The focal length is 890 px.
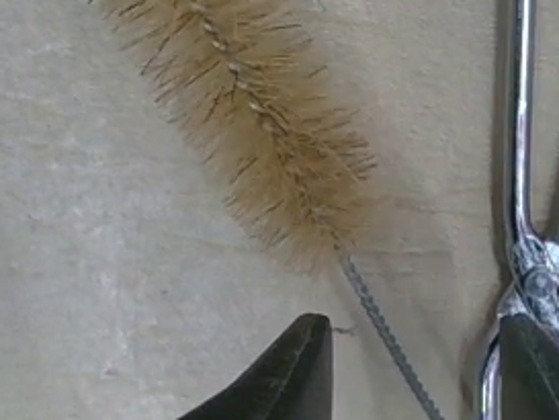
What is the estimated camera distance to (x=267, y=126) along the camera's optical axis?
0.529 feet

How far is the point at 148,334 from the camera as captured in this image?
0.176 m

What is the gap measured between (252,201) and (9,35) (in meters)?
0.050

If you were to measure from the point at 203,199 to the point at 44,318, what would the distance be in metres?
0.039

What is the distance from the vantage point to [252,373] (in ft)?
0.373

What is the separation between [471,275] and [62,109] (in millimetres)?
80

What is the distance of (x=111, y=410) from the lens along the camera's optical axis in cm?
18.2

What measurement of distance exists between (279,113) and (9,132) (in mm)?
48

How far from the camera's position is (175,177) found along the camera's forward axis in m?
0.166

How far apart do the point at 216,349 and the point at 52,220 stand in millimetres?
38

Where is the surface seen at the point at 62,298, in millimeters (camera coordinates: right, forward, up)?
(-40, 175, -17)

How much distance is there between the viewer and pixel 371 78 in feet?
0.515

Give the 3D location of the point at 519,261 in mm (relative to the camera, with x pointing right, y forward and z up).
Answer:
(45, 162, -10)

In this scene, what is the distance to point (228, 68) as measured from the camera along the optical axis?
0.521 feet

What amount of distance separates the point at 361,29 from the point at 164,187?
4.6 cm

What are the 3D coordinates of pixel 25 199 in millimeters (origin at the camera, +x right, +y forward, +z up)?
(-45, 170, 2)

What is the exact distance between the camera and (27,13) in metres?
0.160

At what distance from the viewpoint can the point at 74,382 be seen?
0.181 metres
